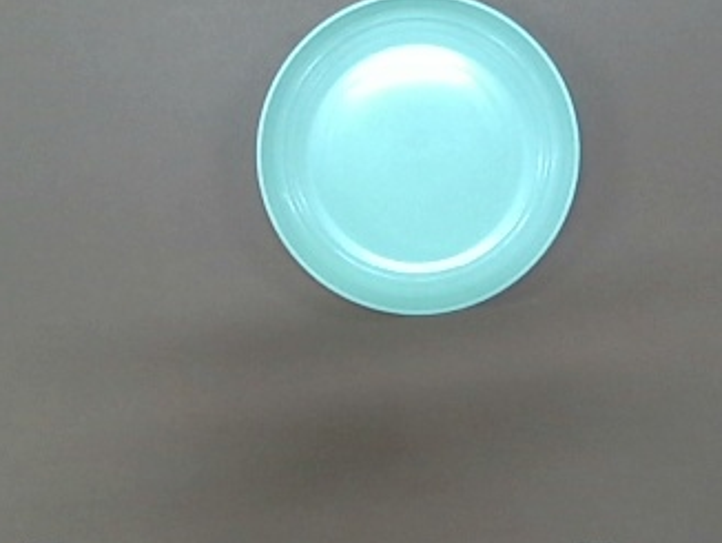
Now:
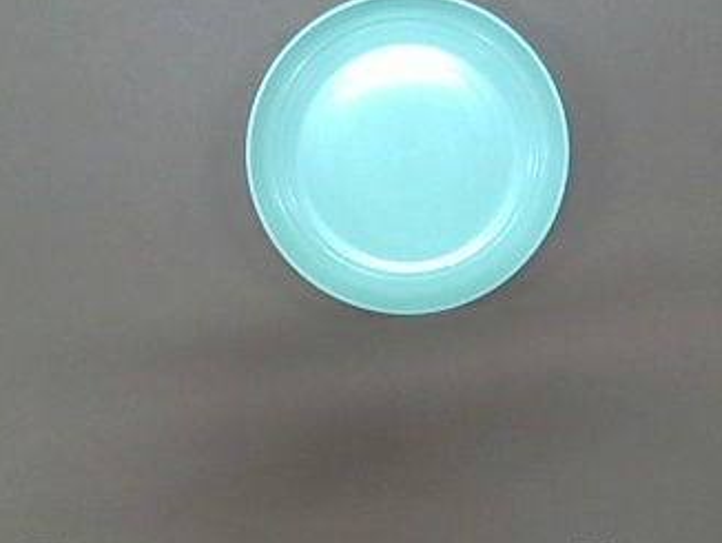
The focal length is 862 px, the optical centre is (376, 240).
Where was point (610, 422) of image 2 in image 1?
[616, 424]
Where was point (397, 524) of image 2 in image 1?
[402, 524]
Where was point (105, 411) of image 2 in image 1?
[111, 407]
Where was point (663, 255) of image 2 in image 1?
[671, 259]
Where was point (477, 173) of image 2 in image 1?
[487, 175]
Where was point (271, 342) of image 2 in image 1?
[278, 341]
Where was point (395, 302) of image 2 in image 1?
[403, 302]
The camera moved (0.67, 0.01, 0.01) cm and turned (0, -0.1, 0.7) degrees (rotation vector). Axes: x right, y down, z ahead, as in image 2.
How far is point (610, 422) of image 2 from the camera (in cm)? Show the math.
Match in image 1: (616, 424)
Lens distortion: small
Without the rotation = (616, 424) rotated by (0, 0.1, -0.7) degrees = (620, 421)
Disparity in x = 620 - 610 = 10 px
Pixels from centre = 620 - 376 = 244 px
Depth = (focal length × move right - pixels from centre × move ahead) / disparity = (862 × 0.67 - 244 × 0.01) / 10 = (577.54 - 2.44) / 10 = 575.1 / 10 = 57.5 cm
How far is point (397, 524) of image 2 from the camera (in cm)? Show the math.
Match in image 1: (402, 524)
Lens distortion: small
Without the rotation = (402, 524) rotated by (0, 0.1, -0.7) degrees = (407, 524)
Disparity in x = 407 - 397 = 10 px
Pixels from centre = 407 - 376 = 31 px
Depth = (focal length × move right - pixels from centre × move ahead) / disparity = (862 × 0.67 - 31 × 0.01) / 10 = (577.54 - 0.31) / 10 = 577.23 / 10 = 57.7 cm
